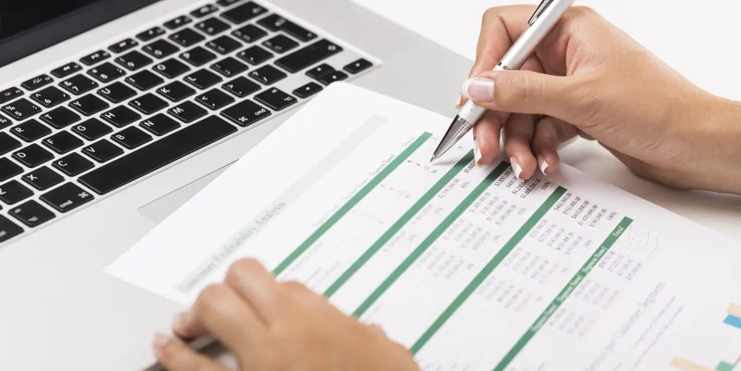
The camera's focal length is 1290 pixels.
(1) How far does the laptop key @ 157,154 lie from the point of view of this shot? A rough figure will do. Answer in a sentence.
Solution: As far as I can tell, the laptop key @ 157,154 is 708 mm from the camera.
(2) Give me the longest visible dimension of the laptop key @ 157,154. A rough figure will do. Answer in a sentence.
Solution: The maximum extent of the laptop key @ 157,154 is roughly 85 mm.
